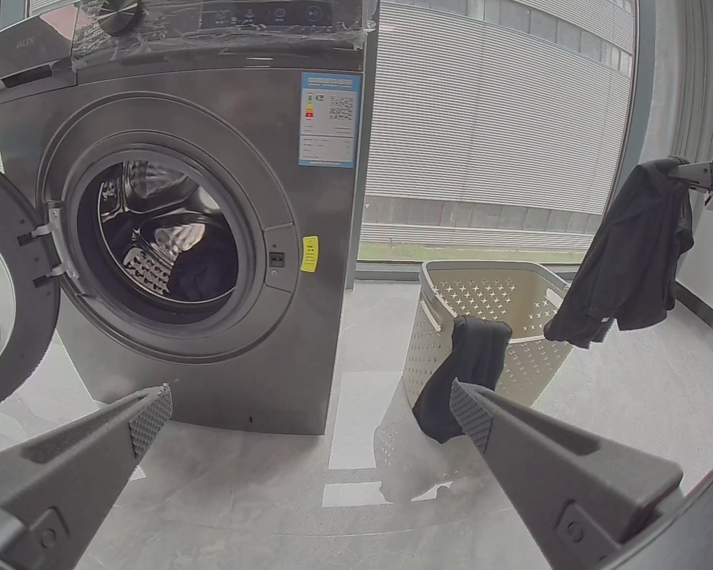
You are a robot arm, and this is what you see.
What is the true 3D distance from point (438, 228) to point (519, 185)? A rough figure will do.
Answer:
43 centimeters
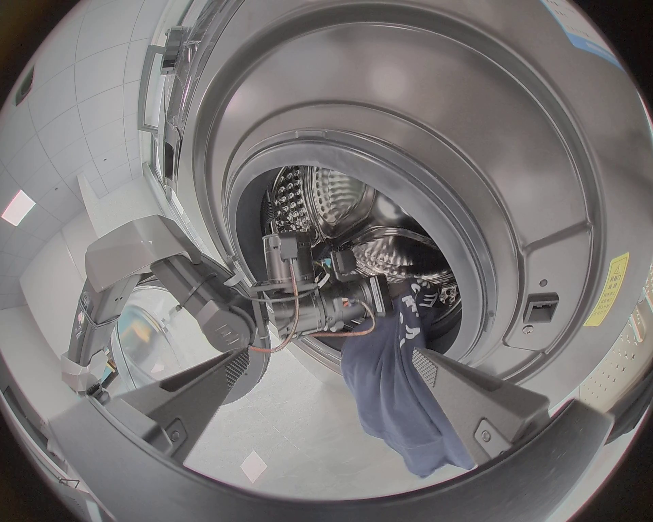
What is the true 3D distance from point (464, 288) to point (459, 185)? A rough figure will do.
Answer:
6 centimeters
